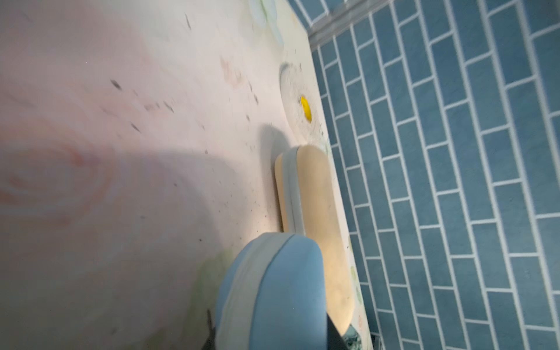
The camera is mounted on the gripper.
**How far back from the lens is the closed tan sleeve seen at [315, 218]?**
17.3 cm

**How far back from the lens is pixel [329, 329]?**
6.7 cm

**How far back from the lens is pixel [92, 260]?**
7.8 cm

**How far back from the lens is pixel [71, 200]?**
7.6 cm

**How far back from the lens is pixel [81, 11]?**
9.0 cm

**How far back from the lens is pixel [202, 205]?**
12.5 cm

